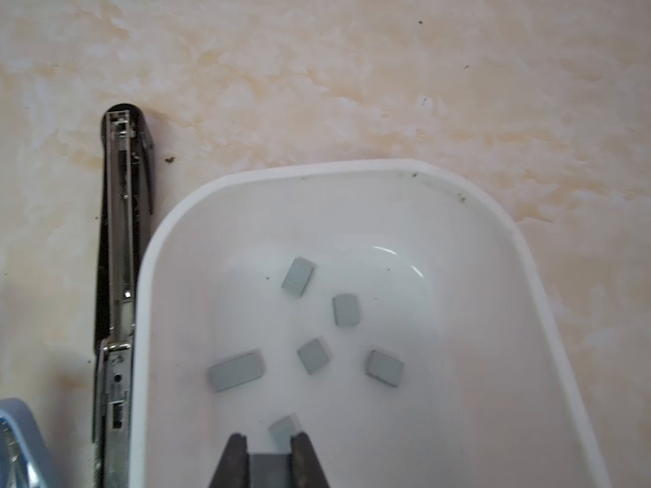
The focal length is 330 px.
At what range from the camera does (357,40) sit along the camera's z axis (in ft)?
0.923

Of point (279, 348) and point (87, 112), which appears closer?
point (279, 348)

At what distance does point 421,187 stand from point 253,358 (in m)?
0.120

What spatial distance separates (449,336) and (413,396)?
39mm

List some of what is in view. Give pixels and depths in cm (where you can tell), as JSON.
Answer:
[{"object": "staples", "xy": [313, 356], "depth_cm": 18.4}, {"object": "tray", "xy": [526, 251]}]

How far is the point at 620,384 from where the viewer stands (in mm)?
210

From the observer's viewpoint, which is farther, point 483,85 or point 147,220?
point 483,85

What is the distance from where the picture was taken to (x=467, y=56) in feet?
0.953

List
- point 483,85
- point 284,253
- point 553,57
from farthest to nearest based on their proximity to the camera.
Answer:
point 553,57 → point 483,85 → point 284,253

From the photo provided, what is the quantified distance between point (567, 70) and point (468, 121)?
0.097m

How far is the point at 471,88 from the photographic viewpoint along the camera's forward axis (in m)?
0.279

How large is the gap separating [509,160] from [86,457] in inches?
12.32

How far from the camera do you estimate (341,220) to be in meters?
0.194

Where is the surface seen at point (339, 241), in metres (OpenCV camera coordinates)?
(0.007, -0.001, 0.211)

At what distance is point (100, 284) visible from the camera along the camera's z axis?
0.159 m

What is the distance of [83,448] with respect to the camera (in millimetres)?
152

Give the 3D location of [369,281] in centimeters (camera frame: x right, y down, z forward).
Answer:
(2.4, 2.2, 20.7)

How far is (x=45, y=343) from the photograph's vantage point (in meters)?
0.165
